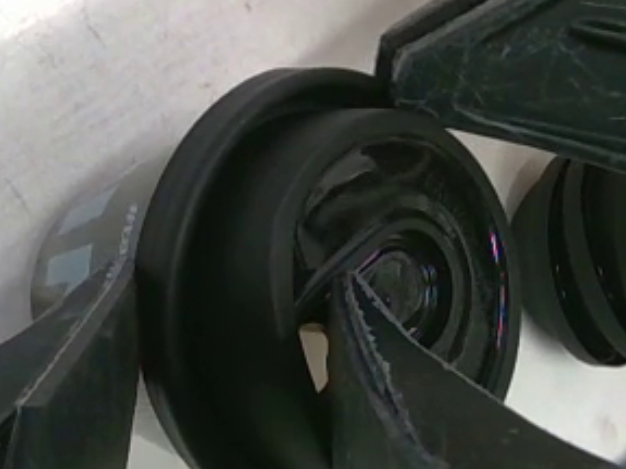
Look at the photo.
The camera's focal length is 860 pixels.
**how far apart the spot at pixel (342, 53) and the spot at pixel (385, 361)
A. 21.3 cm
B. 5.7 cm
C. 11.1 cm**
A. 21.3 cm

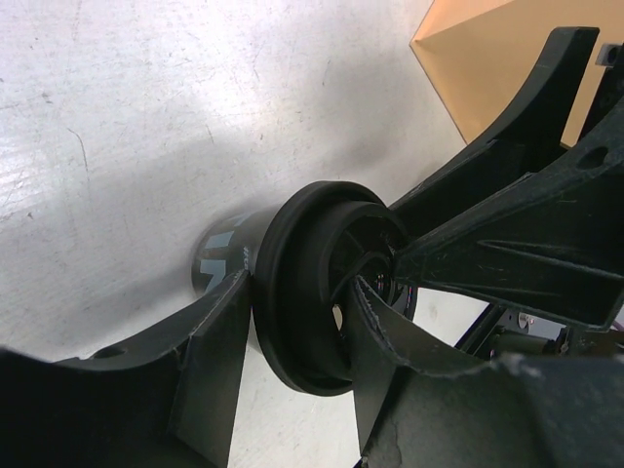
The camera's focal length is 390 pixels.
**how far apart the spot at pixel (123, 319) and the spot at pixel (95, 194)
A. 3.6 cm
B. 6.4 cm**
B. 6.4 cm

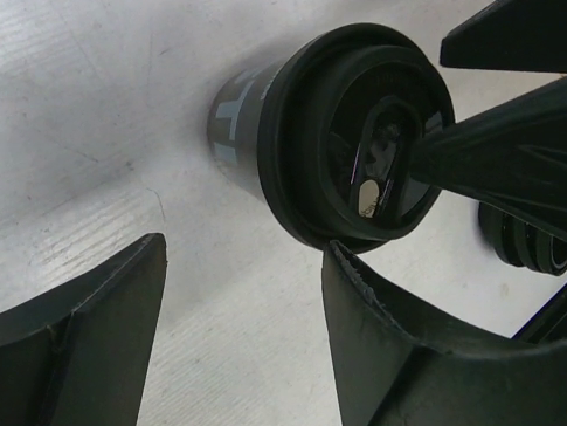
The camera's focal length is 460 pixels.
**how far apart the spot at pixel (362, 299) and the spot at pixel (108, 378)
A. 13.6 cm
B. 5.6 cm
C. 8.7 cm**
B. 5.6 cm

